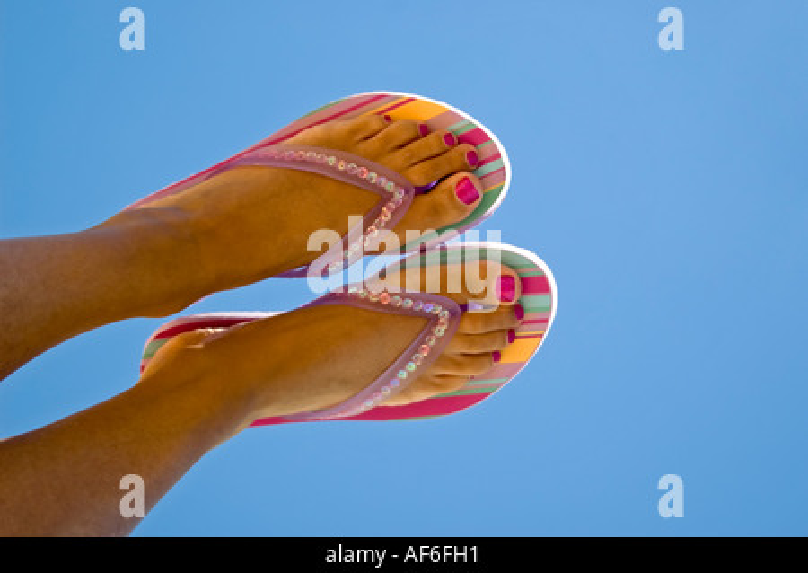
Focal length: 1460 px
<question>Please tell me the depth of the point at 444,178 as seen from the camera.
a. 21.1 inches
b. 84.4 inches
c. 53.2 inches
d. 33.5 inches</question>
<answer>d</answer>
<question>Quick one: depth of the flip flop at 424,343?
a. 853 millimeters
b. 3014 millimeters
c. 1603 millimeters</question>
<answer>a</answer>
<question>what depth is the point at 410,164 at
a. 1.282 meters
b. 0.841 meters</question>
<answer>b</answer>
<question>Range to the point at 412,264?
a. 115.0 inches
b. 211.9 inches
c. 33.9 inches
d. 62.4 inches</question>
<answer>c</answer>
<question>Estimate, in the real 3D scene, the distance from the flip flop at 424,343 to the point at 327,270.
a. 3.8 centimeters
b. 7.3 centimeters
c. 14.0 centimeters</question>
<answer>b</answer>
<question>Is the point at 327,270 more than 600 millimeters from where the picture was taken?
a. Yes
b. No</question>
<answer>a</answer>
